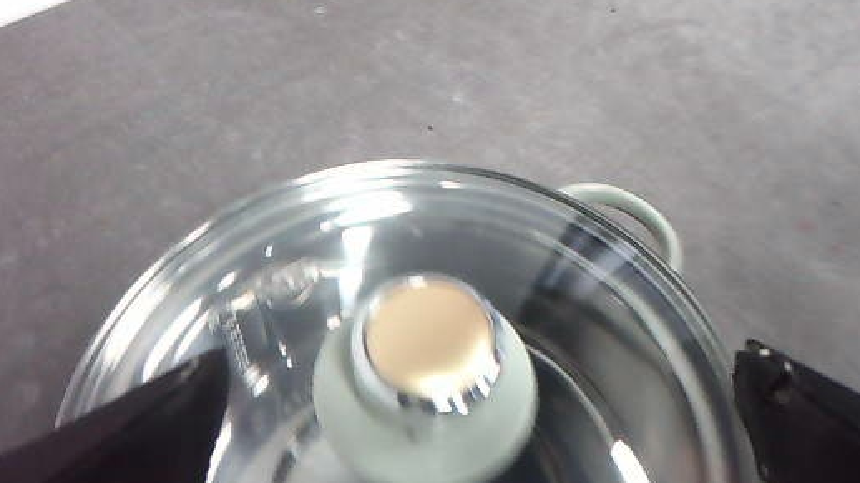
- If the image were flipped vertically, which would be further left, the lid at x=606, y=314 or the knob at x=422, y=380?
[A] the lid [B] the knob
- [B]
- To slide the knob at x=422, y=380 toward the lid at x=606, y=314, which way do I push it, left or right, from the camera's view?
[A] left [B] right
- [B]
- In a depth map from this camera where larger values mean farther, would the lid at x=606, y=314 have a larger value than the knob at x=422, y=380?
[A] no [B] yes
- [B]
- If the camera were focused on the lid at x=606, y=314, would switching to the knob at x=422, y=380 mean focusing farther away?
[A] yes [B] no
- [B]
